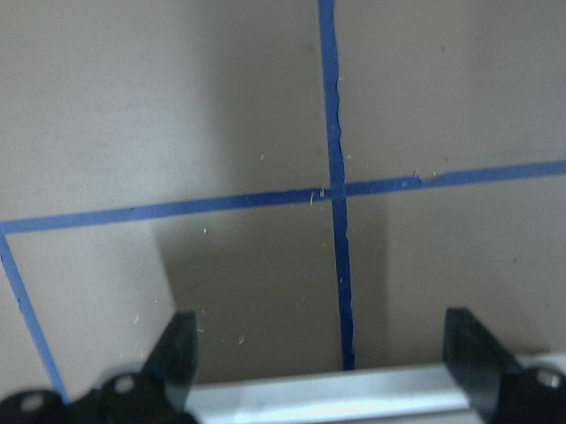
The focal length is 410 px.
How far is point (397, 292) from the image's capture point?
1.008 ft

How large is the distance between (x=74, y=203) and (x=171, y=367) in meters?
0.204

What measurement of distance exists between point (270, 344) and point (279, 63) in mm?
208

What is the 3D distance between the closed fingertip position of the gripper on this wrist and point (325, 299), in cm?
15.3

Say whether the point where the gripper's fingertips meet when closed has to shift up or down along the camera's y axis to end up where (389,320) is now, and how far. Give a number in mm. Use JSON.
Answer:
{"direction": "down", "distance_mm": 45}

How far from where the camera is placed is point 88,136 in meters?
0.263

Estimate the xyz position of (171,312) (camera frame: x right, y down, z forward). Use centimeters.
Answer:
(-9.0, 7.7, 31.2)

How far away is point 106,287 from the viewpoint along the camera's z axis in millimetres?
304

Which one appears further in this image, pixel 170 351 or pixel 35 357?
pixel 35 357

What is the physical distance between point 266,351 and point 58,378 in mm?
172

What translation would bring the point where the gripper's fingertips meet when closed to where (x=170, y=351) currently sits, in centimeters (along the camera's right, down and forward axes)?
(-4.5, 0.1, -4.3)

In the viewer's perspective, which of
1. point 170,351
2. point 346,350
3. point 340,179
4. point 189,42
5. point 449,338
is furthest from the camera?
point 346,350

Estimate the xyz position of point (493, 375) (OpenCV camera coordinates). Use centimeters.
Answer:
(5.3, 4.3, 10.8)

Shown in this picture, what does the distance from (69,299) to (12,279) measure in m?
0.042

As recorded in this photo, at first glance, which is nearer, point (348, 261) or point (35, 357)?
point (348, 261)

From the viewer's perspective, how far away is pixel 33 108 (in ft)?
0.842

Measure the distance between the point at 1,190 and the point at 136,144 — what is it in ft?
0.329

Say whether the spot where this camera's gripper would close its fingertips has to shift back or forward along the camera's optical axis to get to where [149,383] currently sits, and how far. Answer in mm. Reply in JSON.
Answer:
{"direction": "back", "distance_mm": 60}

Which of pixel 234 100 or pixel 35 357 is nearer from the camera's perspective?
pixel 234 100

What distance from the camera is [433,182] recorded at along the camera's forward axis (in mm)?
276

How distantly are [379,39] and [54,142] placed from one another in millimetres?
213

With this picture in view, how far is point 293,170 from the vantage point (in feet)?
0.891

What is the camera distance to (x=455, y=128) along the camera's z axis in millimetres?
262

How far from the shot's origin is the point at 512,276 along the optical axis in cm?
30.3

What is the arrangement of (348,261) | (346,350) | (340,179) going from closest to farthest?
(340,179), (348,261), (346,350)

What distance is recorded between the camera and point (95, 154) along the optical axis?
26.8cm

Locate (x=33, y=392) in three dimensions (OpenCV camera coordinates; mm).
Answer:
(-59, 42, 94)
